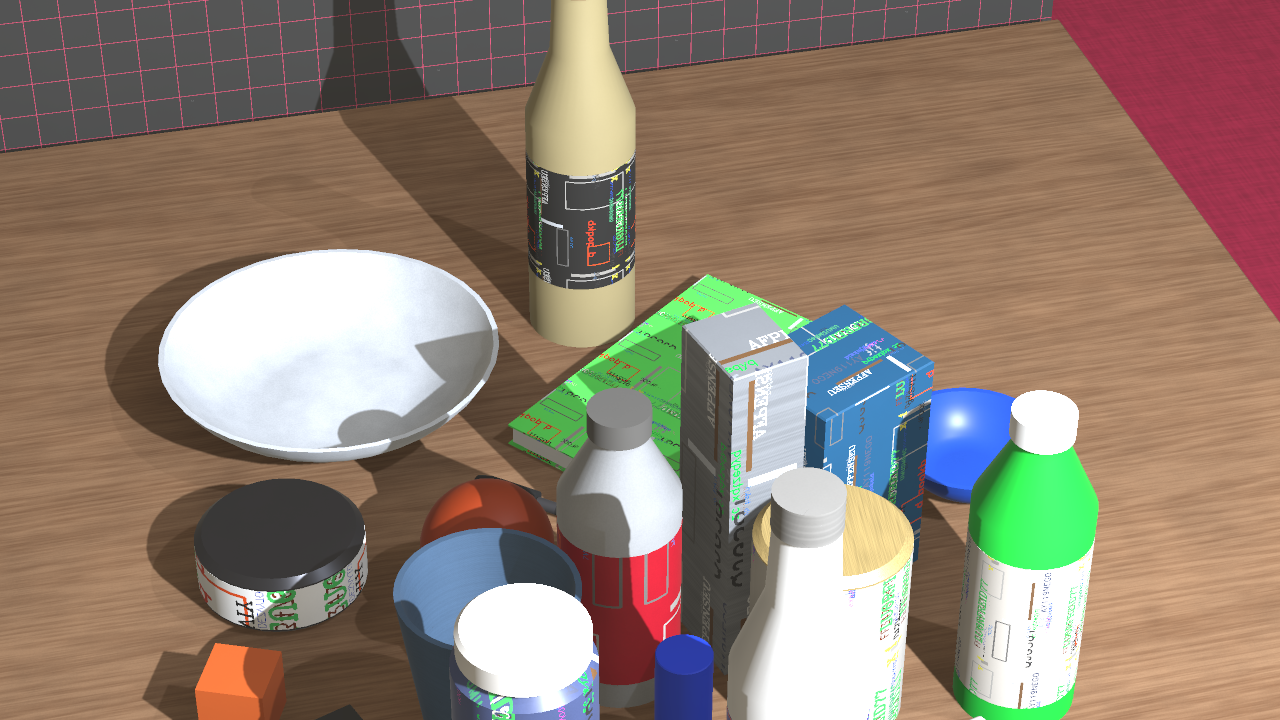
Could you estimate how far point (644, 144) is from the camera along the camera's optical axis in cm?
173.6

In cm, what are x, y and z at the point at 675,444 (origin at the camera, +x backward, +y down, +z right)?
(-147.6, 4.5, 1.9)

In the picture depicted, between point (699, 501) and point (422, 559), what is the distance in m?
0.136

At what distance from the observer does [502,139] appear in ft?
5.707

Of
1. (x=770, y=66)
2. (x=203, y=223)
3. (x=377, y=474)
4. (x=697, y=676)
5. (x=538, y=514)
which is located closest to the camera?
(x=697, y=676)

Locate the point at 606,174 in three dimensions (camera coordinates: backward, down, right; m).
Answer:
(-1.501, -0.100, -0.018)

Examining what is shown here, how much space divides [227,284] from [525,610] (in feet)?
1.471

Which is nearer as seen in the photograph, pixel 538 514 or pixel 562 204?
pixel 538 514

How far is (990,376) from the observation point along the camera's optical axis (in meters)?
1.547

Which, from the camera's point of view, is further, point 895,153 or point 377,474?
point 895,153

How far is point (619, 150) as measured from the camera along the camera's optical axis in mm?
1498

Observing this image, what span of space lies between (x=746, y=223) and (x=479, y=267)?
0.164m

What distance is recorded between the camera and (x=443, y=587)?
1.298 metres

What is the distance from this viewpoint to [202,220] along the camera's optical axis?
1.667m

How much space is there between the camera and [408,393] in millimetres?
1526

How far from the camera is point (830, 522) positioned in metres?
1.099

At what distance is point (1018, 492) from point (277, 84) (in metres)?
0.711
